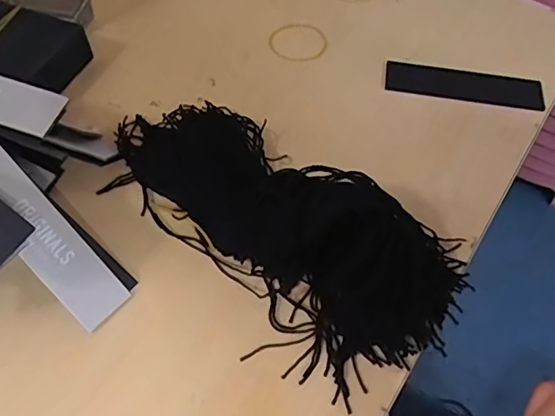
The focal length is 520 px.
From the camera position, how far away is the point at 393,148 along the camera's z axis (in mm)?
396

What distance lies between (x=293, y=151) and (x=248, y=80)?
0.083m

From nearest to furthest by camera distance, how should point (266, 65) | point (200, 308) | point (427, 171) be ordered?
point (200, 308)
point (427, 171)
point (266, 65)

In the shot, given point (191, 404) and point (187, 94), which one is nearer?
point (191, 404)

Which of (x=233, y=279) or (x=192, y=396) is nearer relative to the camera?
(x=192, y=396)

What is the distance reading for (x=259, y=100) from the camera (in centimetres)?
41.1

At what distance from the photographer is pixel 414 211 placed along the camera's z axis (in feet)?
1.181

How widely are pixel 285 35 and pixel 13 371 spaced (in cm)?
33.3

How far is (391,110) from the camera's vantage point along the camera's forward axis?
16.33 inches

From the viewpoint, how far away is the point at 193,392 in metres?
0.286

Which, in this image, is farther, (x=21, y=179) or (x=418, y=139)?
(x=418, y=139)

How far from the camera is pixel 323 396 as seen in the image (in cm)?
28.8

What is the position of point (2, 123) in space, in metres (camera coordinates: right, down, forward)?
(-0.159, -0.049, 0.302)

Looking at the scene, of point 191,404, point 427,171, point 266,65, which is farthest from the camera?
point 266,65

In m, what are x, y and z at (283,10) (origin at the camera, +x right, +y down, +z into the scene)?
(0.005, -0.184, 0.488)

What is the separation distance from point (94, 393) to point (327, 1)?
38.9 cm

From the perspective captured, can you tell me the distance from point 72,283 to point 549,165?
1084mm

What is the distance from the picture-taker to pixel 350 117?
41.1cm

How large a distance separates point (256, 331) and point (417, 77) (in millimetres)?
253

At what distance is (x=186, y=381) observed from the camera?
0.951ft

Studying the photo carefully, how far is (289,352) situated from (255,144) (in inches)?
5.91

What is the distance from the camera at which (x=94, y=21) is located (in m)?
0.462

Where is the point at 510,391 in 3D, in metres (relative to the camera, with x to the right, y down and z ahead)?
(0.427, 0.335, 0.957)
